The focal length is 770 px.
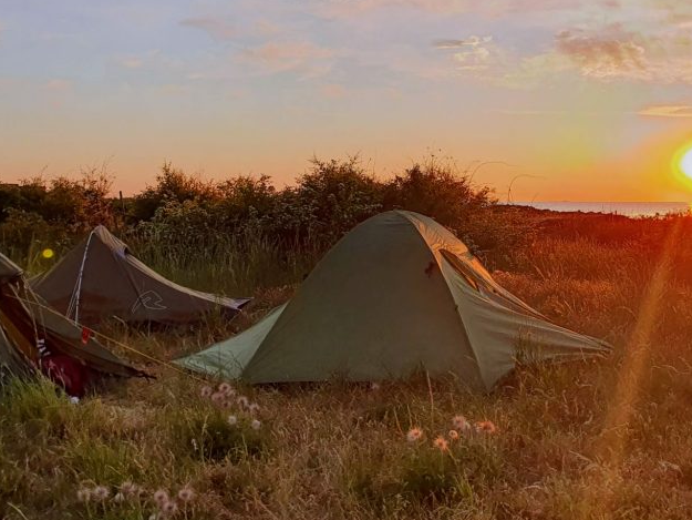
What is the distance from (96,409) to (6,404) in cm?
62

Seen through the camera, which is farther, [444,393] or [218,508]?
[444,393]

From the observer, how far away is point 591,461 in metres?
4.64

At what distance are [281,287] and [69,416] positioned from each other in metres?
6.51

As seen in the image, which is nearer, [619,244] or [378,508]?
[378,508]

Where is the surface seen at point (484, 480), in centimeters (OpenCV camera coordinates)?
(77, 122, 433)

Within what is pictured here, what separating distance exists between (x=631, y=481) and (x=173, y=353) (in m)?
5.16

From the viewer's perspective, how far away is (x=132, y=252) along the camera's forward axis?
46.4 ft

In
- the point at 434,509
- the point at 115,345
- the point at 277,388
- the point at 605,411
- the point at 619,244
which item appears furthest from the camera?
the point at 619,244

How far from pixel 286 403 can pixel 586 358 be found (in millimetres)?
2586

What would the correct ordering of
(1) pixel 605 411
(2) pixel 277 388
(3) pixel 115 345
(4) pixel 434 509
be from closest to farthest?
(4) pixel 434 509 < (1) pixel 605 411 < (2) pixel 277 388 < (3) pixel 115 345

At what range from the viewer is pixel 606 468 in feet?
14.6

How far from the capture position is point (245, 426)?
5118 mm

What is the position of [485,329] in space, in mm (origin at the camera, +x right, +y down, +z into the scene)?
(1187, 589, 6550)

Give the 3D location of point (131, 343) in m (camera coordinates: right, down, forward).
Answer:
(-2.33, 0.90, 8.62)

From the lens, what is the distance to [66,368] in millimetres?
6443

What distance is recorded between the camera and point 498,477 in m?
4.40

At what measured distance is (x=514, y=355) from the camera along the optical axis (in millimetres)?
6380

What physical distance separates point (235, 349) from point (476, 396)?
250 centimetres

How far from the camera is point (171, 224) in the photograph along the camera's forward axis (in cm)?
1483

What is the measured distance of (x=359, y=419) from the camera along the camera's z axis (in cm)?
556

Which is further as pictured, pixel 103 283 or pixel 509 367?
pixel 103 283

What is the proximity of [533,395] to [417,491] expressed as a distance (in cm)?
196
